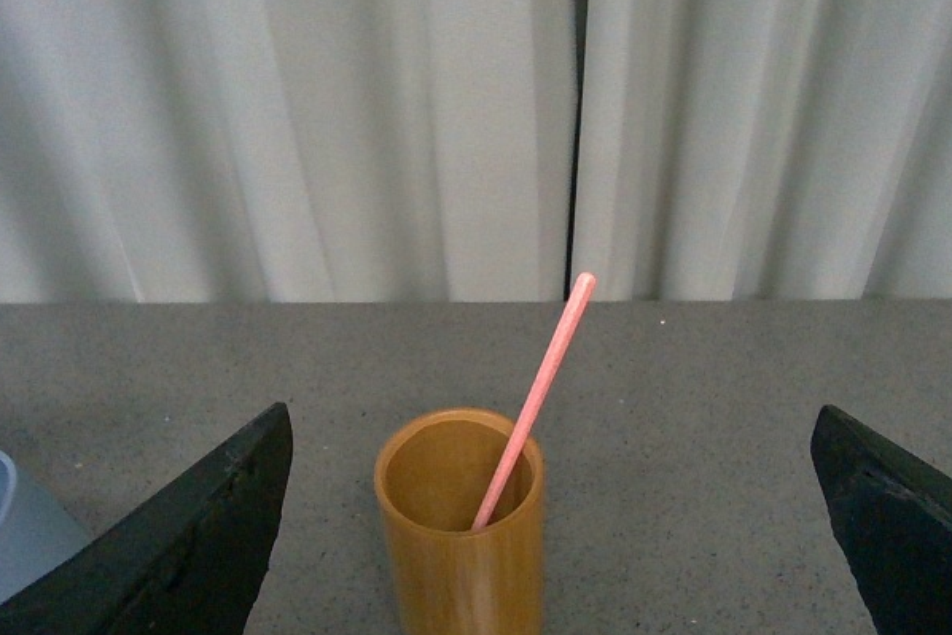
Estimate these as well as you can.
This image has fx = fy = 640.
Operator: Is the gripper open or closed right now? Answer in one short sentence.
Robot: The gripper is open.
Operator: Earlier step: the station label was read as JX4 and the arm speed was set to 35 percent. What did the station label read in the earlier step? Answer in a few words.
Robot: It read JX4.
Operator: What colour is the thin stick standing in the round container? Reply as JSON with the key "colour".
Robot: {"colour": "pink"}
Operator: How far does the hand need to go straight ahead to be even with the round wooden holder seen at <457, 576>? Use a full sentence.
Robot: Looking down the gripper's axis, the fingertips are behind the round wooden holder seen at <457, 576> by 10.3 centimetres.
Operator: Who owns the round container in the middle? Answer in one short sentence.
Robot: I can't tell from the photo who owns it.
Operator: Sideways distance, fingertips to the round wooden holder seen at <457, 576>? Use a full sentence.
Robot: The left/right displacement of the round wooden holder seen at <457, 576> relative to the tool tip is 2.2 centimetres left.
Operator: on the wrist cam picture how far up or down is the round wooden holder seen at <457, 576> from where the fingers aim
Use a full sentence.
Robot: The up/down offset of the round wooden holder seen at <457, 576> from the tool axis, in the gripper's frame, is 18.8 centimetres down.
